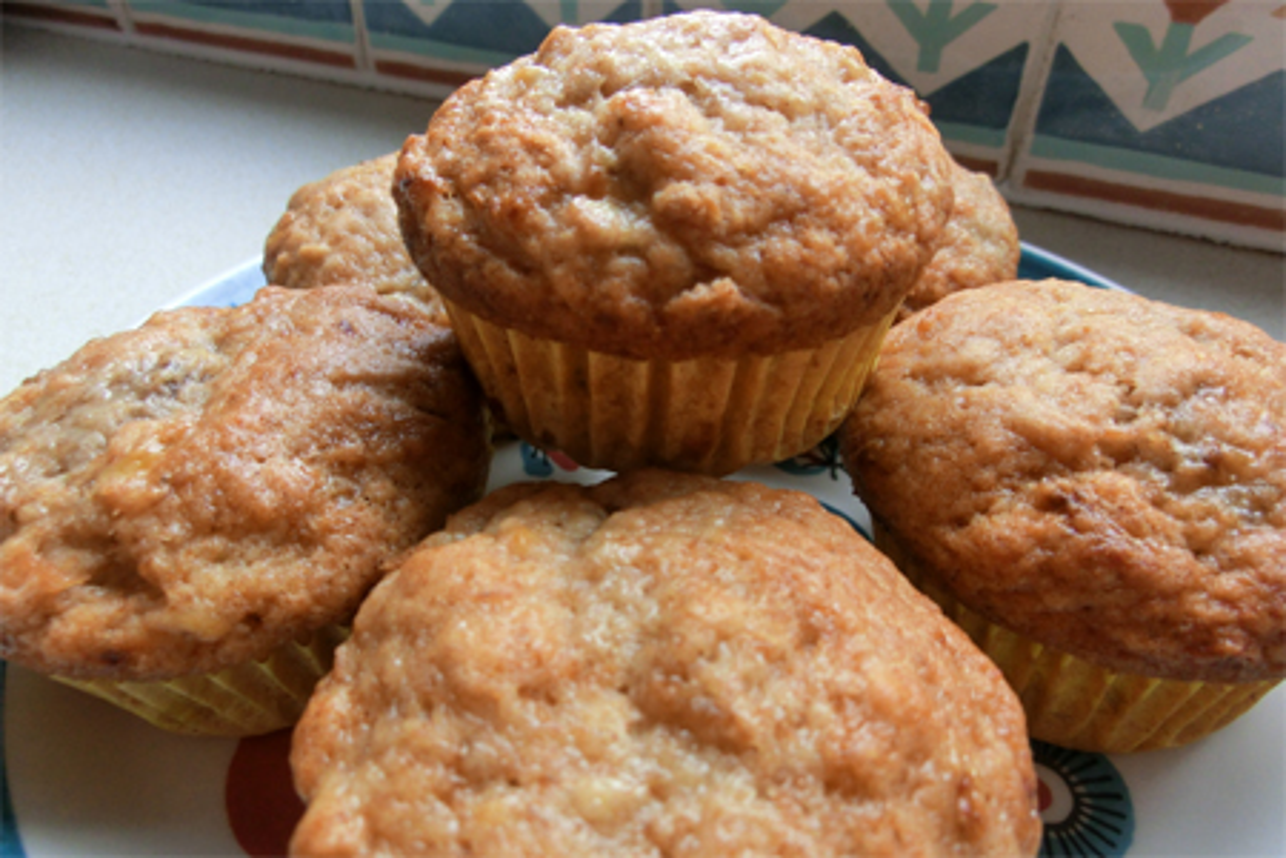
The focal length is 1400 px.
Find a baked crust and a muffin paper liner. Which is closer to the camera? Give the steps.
Baked crust: at (675, 190), depth ≈ 17.8 cm
Muffin paper liner: at (667, 401), depth ≈ 20.0 cm
Comparison: 17.8 < 20.0
Closer to the camera: baked crust
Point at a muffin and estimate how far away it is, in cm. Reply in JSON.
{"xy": [347, 235], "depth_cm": 23.7}
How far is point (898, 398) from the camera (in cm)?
20.8
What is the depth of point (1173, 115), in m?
0.300
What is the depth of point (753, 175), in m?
0.181
